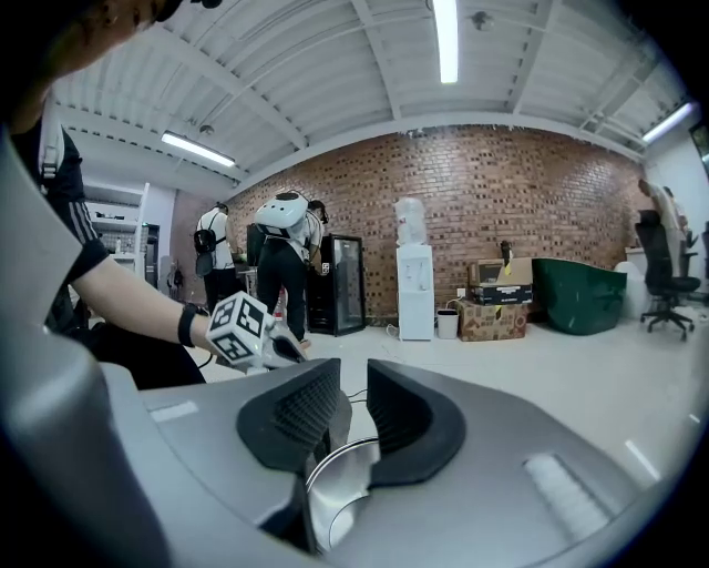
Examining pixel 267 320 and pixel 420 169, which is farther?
pixel 420 169

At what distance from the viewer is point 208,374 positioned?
0.856 m

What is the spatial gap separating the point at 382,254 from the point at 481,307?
3.831ft

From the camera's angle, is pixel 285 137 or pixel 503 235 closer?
pixel 503 235

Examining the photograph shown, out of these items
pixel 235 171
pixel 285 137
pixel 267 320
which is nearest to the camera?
pixel 267 320

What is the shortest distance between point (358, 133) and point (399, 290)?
2306 millimetres

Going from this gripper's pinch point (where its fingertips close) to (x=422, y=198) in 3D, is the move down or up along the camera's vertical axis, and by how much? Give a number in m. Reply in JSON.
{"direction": "up", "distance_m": 0.976}

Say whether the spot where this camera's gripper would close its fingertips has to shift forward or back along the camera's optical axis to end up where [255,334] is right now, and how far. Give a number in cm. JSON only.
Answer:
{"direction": "forward", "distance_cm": 11.6}

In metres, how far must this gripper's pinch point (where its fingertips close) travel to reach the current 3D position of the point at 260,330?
0.195

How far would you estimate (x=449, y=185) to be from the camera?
1.638m

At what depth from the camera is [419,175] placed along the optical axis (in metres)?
1.750

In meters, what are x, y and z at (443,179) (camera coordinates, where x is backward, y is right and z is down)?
(-1.655, 1.047, -1.153)

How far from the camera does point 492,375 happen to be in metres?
0.733

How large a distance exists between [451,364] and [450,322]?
0.503 m

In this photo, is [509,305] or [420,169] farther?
[420,169]

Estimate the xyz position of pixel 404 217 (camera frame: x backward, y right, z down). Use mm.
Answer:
(-1469, 472, -555)

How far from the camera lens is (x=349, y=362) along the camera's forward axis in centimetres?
114.7

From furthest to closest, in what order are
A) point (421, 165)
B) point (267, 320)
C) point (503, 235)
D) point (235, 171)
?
point (235, 171) > point (421, 165) > point (503, 235) > point (267, 320)

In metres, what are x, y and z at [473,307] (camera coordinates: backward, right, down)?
(-1.249, 1.026, 0.257)

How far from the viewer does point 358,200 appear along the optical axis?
2.017 metres

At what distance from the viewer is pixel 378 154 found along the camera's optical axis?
191.1 centimetres

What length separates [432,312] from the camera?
137.1 cm

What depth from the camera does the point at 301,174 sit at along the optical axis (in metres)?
2.327

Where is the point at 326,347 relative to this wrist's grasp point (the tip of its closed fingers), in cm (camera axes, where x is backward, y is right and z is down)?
(-132.2, -24.2, 57.5)

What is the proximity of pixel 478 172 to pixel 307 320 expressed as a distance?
8.778 ft

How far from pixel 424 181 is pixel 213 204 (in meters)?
4.523

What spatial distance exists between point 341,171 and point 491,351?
2.609m
